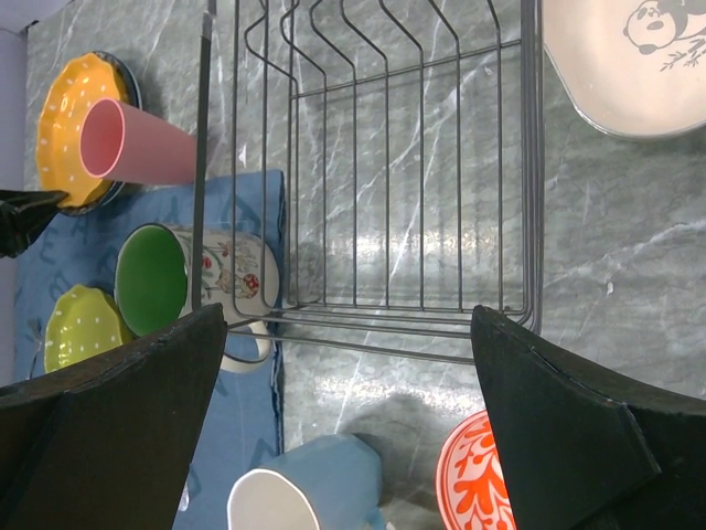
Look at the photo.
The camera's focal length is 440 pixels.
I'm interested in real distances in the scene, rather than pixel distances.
Euclidean the spot at pixel (521, 213)–the spot at pixel (120, 279) ... 346 millimetres
the spot at pixel (478, 165) distance from the spot at pixel (490, 272) ... 84 millimetres
d(the spot at pixel (592, 340), the spot at pixel (472, 33)) ... 251 millimetres
measured depth of the spot at pixel (120, 279) ... 388 millimetres
viewer distance to the spot at pixel (472, 33) ... 344 millimetres
the spot at pixel (478, 165) distance from viewpoint ... 339 millimetres
the spot at pixel (490, 272) vs the spot at pixel (73, 115) nearer ... the spot at pixel (490, 272)
